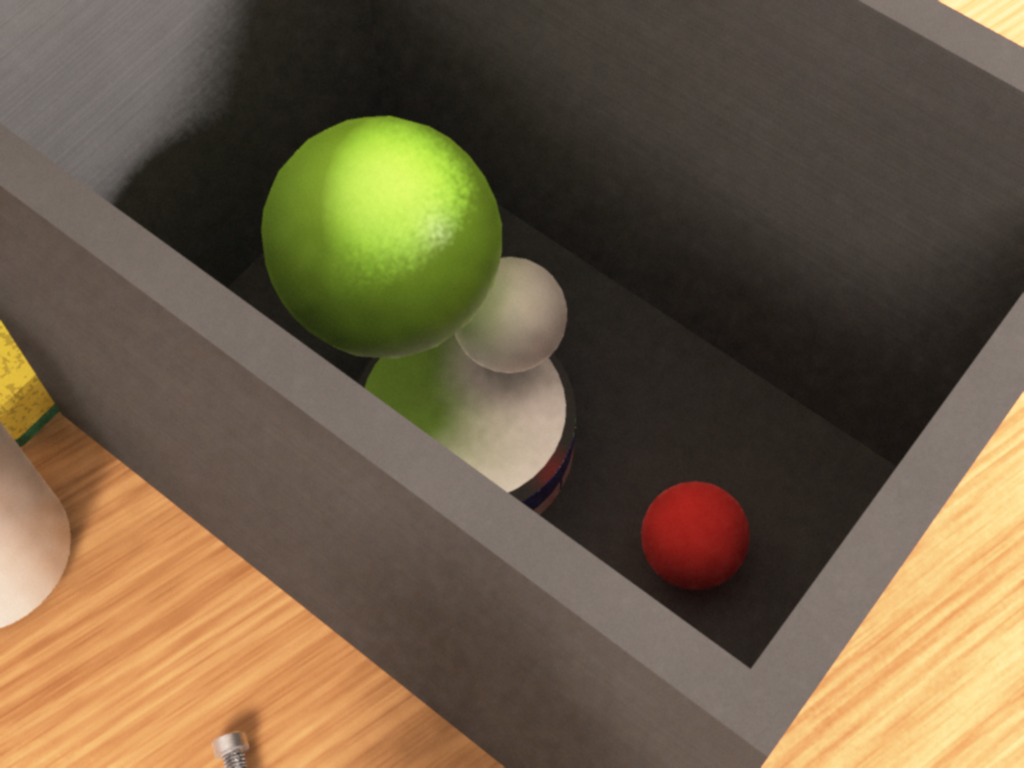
Operator: I want to know how far the spot at pixel (510, 439) is from the camera. Answer in millimetres.
Robot: 534
Operator: Is it the spot at pixel (810, 672) or the spot at pixel (923, 749) that's closer to the camera?
Robot: spot at pixel (810, 672)
Operator: Is the spot at pixel (97, 144) in excess of 1000mm from the lens?
Robot: No
Operator: Please report the distance between the lens and the ball at (695, 535). Answer in millimetres.
Robot: 513
